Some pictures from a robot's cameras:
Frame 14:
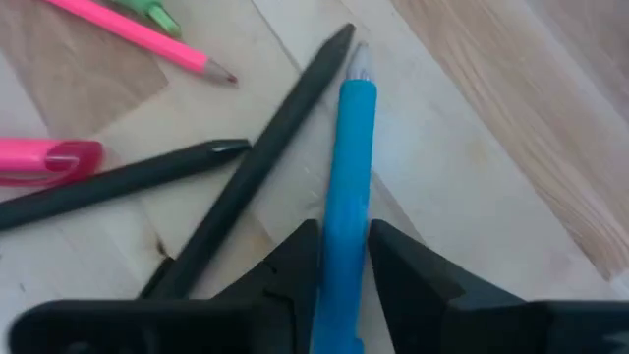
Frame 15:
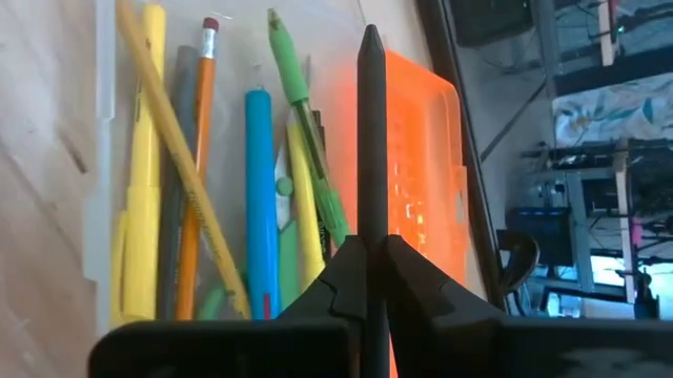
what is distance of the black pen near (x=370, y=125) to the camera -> Close to 10.5 centimeters.
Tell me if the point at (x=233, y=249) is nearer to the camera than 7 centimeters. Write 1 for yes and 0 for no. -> 0
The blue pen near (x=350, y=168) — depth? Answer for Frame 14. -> The depth is 10.3 centimeters.
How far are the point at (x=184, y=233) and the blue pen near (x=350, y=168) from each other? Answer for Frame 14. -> I'd say 6.0 centimeters.
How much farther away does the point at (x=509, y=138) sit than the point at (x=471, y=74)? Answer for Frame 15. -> 53.5 centimeters more distance.
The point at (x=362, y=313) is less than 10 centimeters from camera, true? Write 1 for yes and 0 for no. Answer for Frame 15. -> 1
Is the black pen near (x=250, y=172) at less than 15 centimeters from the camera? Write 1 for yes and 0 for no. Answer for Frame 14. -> 1
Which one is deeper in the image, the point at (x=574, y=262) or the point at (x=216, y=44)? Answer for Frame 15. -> The point at (x=574, y=262) sits farther back.
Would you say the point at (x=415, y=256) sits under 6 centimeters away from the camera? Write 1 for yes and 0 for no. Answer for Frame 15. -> 0
